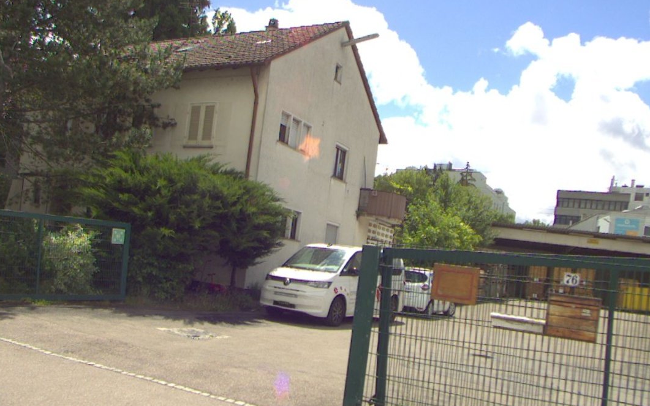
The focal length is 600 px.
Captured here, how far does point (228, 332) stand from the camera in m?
11.0

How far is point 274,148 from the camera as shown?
18.3 meters

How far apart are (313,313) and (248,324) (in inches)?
66.2

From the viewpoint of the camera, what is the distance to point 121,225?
41.1ft

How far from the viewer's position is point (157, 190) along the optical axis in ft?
43.6

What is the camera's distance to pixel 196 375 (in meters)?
7.05

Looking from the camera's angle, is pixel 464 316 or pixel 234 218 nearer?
pixel 464 316

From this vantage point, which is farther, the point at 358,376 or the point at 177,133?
the point at 177,133

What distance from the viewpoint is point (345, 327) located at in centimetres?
1420

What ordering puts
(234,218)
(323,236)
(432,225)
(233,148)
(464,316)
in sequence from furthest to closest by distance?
(432,225), (323,236), (233,148), (234,218), (464,316)

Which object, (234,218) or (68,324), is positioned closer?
(68,324)

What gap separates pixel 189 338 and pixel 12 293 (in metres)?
3.92

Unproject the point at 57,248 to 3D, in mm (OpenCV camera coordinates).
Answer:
(-5438, 865, 11840)

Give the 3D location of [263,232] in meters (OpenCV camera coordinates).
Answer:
(-1.50, 0.68, 14.54)

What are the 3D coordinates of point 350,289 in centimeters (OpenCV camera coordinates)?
(59, 198, 1438)

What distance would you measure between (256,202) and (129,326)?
5.17 metres

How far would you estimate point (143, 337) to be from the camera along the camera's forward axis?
364 inches

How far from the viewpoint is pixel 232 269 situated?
17.6 meters

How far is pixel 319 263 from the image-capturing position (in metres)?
16.2

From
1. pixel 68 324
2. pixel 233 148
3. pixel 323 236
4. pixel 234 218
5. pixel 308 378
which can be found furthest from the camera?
pixel 323 236

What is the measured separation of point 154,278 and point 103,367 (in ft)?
22.2

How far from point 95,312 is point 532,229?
36988mm

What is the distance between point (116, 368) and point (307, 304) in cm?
682
